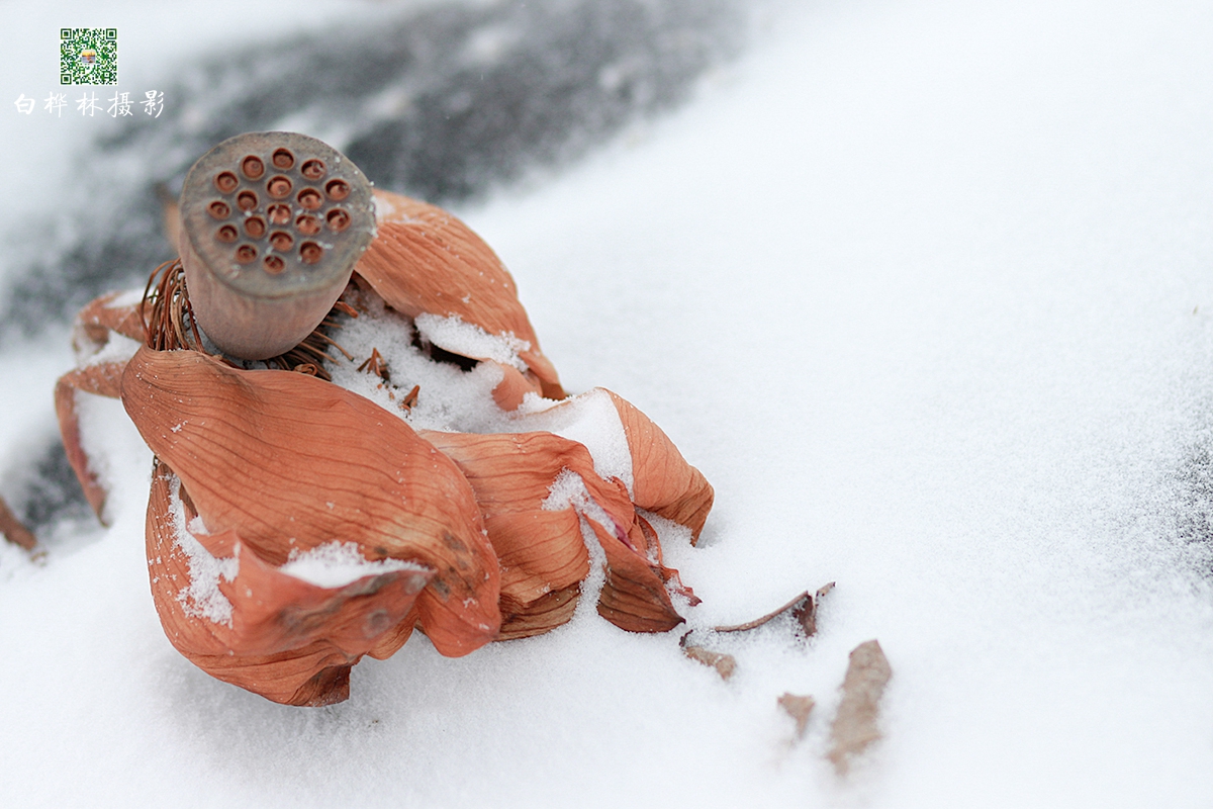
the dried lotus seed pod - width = 31 millimetres
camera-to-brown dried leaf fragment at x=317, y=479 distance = 220 millimetres
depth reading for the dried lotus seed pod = 213 millimetres
